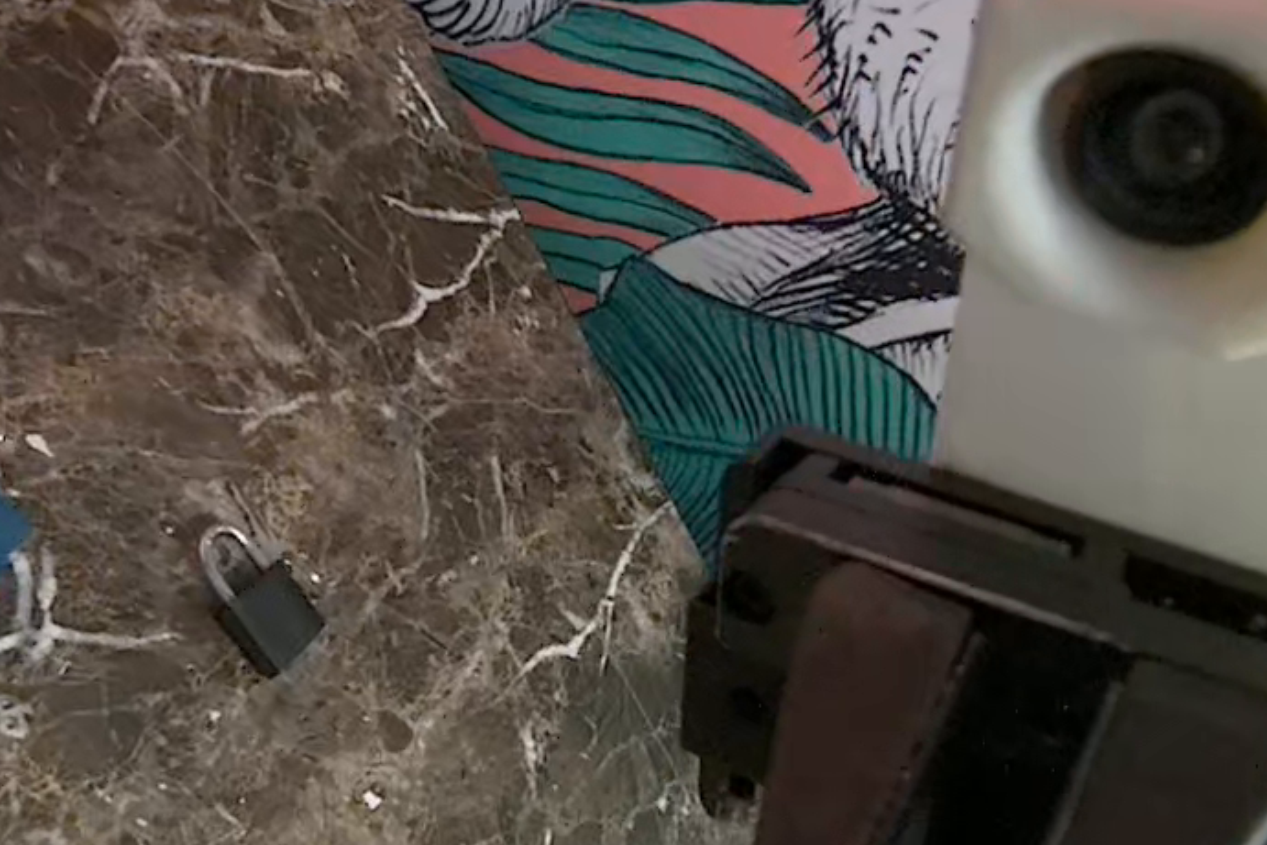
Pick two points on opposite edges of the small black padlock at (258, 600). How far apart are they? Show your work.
Physical size ≈ 5.3 cm
Edges: (205, 531), (301, 656)
Size in the image = √((301 - 205)² + (656 - 531)²) = 158 px
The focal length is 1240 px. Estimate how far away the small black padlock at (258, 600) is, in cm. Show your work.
Depth = focal length · physical size / size in the image = 1240 · 5.3 / 158 = 41.6 cm
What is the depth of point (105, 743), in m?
0.371
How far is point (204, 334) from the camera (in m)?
0.464
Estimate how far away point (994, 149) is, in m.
0.104
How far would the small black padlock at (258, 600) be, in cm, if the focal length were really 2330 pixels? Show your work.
Depth = focal length · physical size / size in the image = 2330 · 5.3 / 158 = 78.2 cm
